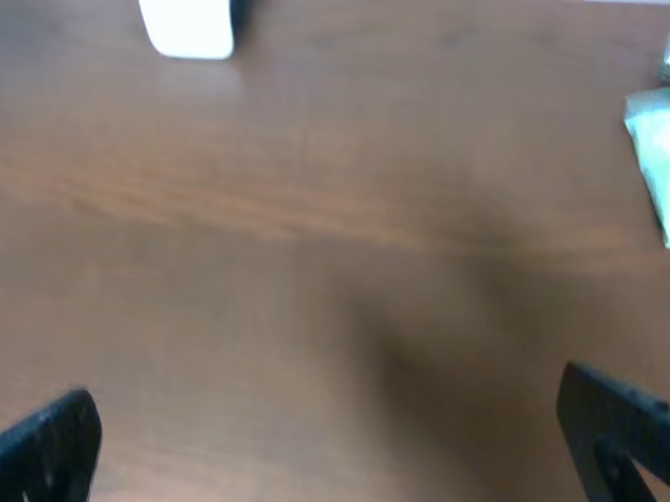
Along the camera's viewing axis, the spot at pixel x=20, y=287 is 32 cm out.
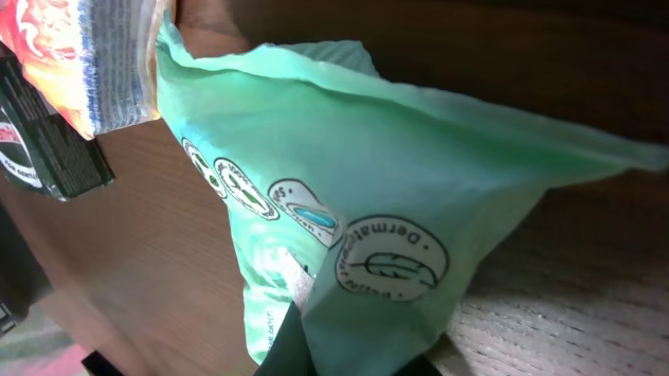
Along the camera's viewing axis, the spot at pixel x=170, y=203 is 15 cm out.
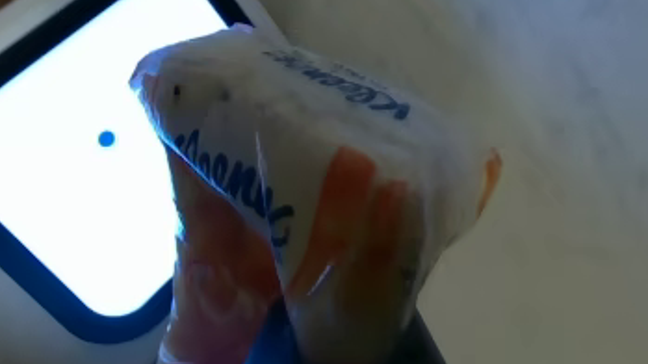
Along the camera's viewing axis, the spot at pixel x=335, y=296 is 7 cm out.
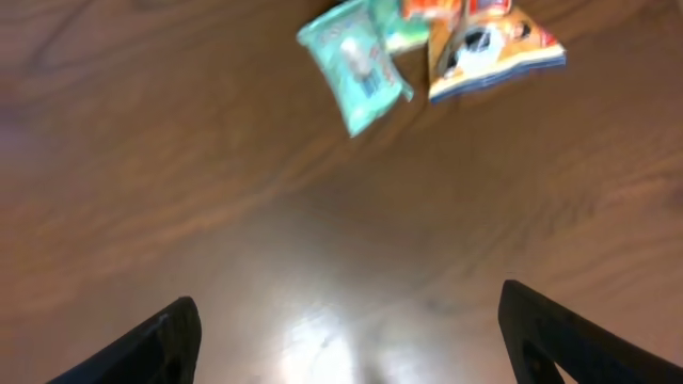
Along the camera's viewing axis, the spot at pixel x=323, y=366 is 41 cm out.
